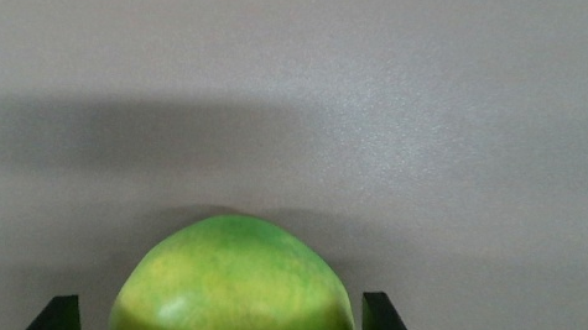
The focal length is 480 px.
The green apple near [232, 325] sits 0.032 m from the gripper's fingertips.
